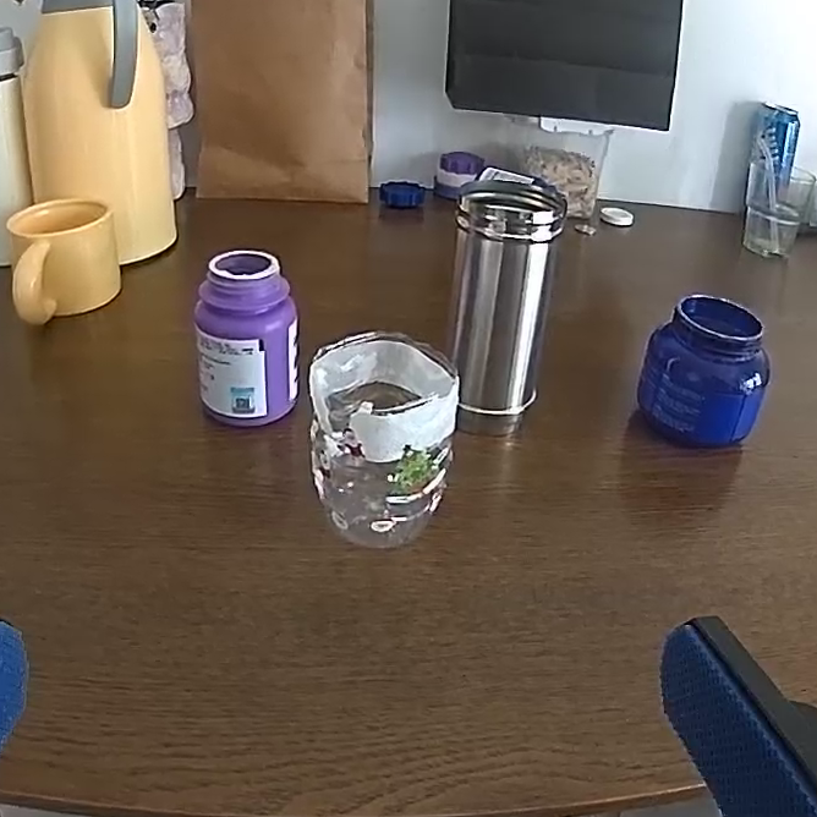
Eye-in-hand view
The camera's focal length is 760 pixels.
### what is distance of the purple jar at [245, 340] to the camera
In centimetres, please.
43.3

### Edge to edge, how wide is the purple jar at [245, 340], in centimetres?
6.1

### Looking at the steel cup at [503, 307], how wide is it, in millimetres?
55

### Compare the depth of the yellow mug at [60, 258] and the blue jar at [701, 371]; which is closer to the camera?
blue jar

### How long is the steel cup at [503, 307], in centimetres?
15.2

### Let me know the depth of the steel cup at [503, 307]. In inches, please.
16.6

